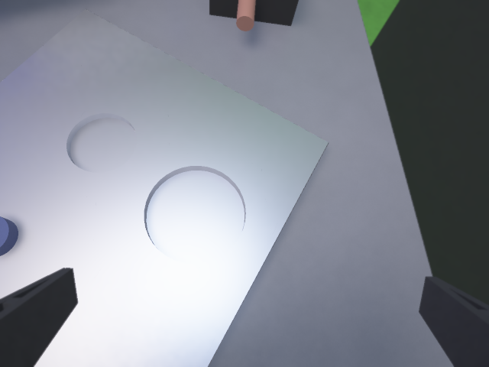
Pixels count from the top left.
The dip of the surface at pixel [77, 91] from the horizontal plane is 0°.
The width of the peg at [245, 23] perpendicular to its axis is 1.2 cm.
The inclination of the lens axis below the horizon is 68°.
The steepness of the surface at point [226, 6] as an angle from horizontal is 90°.
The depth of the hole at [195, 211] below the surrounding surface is 0.7 cm.
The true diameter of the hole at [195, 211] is 5.4 cm.
